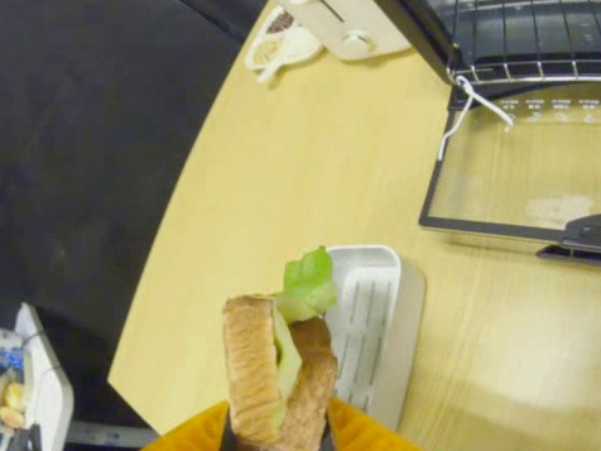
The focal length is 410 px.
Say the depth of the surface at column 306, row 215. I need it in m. 0.398
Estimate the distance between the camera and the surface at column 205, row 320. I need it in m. 0.425
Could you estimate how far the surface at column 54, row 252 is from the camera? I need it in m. 0.865
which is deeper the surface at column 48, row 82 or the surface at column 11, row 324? surface at column 11, row 324
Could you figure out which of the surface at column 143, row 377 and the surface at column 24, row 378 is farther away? surface at column 24, row 378
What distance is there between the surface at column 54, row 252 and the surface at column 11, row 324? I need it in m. 0.268
